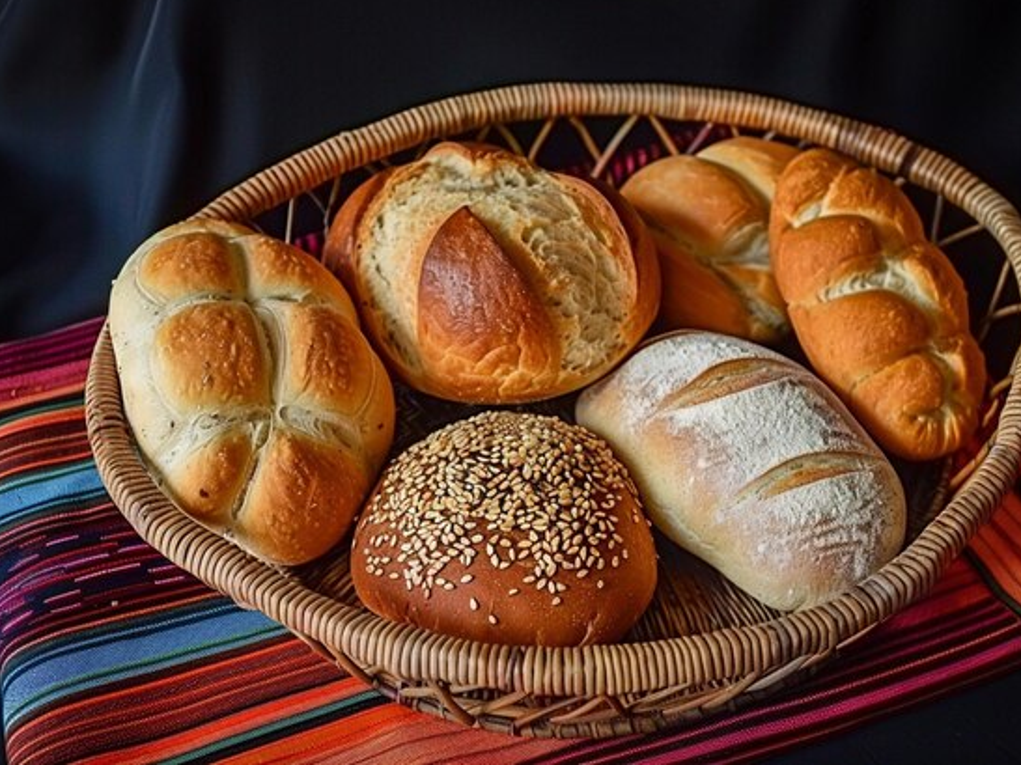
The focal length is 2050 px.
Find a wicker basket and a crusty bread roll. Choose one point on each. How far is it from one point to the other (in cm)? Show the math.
Wicker basket: pixel (691, 599), depth ≈ 81.0 cm
Crusty bread roll: pixel (251, 385), depth ≈ 78.8 cm
Gap in the image plane ≈ 19.1 cm
Depth gap = 81.0 − 78.8 = 2.2 cm
Straight-line distance = √(gap in the image plane² + depth gap²) = √(19.1² + 2.2²) = 19.2 cm
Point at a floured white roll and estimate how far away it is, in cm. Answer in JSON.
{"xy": [749, 467], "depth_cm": 79.3}
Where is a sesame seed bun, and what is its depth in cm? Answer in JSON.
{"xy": [508, 534], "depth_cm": 76.2}
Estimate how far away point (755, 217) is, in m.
0.908
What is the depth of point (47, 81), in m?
1.008
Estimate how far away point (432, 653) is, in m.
0.718
